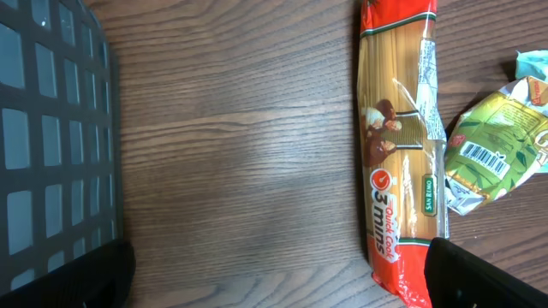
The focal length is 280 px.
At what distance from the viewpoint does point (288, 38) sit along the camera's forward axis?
26.6 cm

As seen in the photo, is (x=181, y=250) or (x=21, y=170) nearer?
(x=21, y=170)

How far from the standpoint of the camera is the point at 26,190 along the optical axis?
124mm

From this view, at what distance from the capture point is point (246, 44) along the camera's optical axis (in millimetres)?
264

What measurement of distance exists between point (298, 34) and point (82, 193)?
22.2cm

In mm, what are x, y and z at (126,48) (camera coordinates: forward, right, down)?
(259, -139, -100)

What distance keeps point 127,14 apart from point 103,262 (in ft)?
0.863

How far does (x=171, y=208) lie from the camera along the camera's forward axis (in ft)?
0.864

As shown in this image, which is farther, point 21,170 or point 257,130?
point 257,130

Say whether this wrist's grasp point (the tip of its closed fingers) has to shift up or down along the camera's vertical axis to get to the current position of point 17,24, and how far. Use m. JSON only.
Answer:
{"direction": "up", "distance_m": 0.091}

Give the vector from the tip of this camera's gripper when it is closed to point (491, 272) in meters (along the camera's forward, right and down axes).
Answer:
(-0.032, 0.051, -0.006)

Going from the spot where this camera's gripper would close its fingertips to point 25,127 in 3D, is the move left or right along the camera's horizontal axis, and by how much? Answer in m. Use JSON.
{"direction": "left", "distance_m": 0.112}

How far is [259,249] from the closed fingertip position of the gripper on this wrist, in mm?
183

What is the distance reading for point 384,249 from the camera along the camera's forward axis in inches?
8.89

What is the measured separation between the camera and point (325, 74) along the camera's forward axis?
26.9cm

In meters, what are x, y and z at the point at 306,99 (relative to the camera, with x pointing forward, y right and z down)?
(0.268, 0.031, -0.053)

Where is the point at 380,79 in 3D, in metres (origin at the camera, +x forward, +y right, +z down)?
(0.234, 0.089, -0.064)

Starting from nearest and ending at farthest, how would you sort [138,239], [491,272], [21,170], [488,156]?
[491,272] → [21,170] → [488,156] → [138,239]

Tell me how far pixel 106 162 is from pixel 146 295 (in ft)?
0.442

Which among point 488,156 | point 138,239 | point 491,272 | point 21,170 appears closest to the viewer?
point 491,272

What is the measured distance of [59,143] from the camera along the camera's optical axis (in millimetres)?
151

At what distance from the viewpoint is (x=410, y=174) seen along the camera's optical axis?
8.61 inches

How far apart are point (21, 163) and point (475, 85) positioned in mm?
359

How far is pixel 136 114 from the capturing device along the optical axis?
0.260 metres

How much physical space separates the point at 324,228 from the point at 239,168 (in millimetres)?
101
